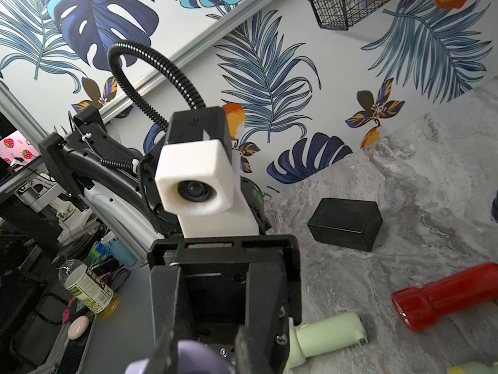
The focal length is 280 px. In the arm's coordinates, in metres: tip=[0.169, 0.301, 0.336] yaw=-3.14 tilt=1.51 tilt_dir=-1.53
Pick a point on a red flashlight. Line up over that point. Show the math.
Red flashlight: at (480, 284)
Where the gripper would land: (212, 344)
Offset right in the picture ≈ 0.181 m
Offset up in the picture ≈ 0.172 m
Picture right, in the arm's axes = (cos(yaw), sin(yaw)) = (cos(-3.14), sin(-3.14)) = (-1.000, -0.002)
Picture up, in the arm's axes = (-sin(yaw), cos(yaw)) = (0.002, -1.000)
Move = offset right × picture right + offset up × picture up = 0.181 × (-1.000, -0.002) + 0.172 × (0.002, -1.000) = (-0.181, -0.172) m
Target = tip + move = (0.169, 0.301) + (-0.181, -0.172) = (-0.012, 0.129) m
Length of the move = √((-0.181)² + (-0.172)²) = 0.250 m
Lined up before the move (within 0.02 m)? 0.250 ≥ 0.02, so no
